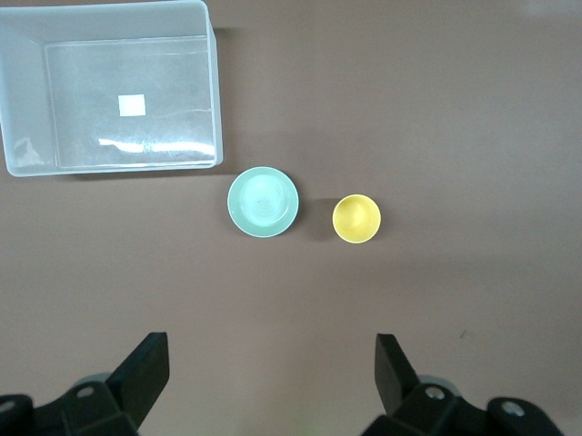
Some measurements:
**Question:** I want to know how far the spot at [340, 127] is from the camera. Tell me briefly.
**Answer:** 620 millimeters or so.

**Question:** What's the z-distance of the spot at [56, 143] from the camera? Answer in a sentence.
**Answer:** The camera is 622 millimeters from the spot at [56, 143].

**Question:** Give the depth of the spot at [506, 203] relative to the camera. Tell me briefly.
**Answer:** 636 millimeters.

